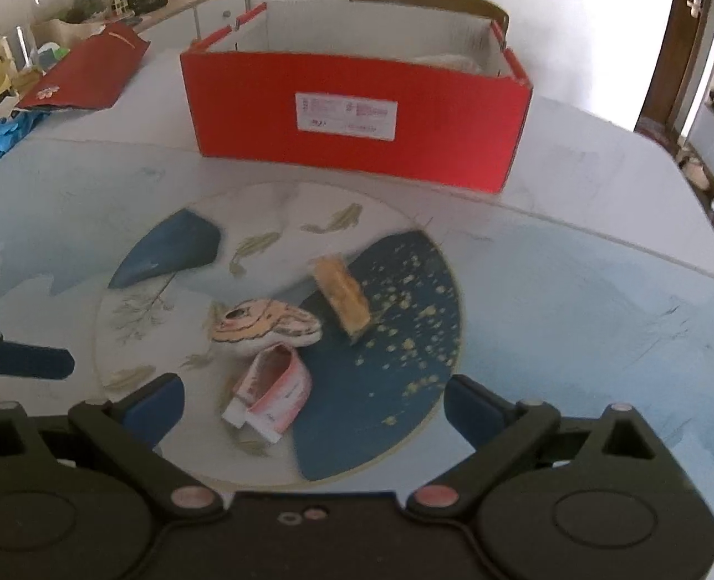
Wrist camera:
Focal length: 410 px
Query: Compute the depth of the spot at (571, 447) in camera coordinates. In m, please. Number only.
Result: 0.075
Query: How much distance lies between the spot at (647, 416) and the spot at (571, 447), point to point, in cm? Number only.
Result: 19.9
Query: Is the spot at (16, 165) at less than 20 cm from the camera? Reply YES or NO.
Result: NO
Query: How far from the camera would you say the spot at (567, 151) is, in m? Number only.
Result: 0.392
